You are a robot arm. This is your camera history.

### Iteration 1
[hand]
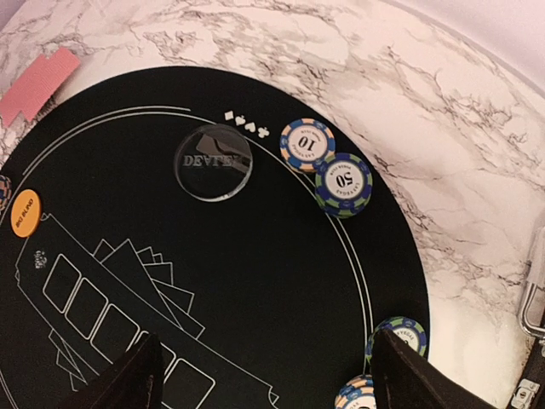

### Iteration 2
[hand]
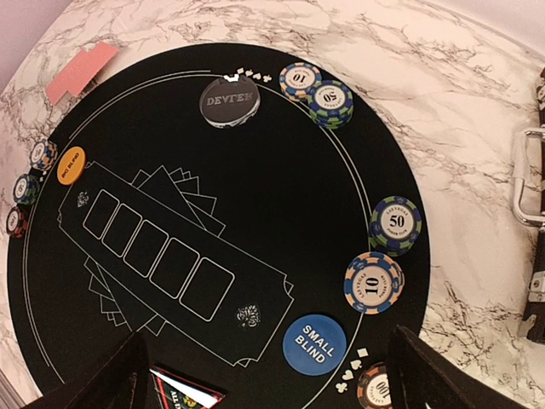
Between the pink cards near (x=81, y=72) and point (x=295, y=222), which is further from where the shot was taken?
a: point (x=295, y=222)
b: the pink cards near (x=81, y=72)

b: the pink cards near (x=81, y=72)

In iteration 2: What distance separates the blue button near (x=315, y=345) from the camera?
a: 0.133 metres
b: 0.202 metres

b: 0.202 metres

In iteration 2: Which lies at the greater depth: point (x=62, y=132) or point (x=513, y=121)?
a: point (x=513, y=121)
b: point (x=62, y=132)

b: point (x=62, y=132)

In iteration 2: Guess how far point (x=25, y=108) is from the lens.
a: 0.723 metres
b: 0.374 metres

b: 0.374 metres

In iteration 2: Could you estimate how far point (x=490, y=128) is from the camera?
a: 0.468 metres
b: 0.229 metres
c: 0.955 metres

b: 0.229 metres

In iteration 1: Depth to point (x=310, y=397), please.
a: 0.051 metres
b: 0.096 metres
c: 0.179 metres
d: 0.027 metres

c: 0.179 metres

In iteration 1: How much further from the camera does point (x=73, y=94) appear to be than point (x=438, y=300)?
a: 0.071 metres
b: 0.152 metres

a: 0.071 metres

